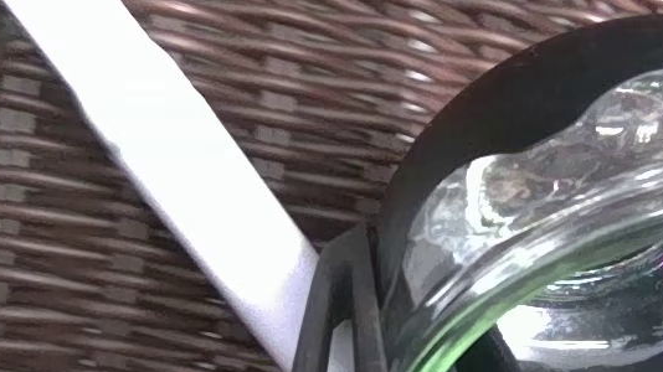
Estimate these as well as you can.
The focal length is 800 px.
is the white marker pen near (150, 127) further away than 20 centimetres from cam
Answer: No.
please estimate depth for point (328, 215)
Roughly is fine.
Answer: 15 centimetres.
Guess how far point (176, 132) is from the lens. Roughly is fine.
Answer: 12 centimetres.
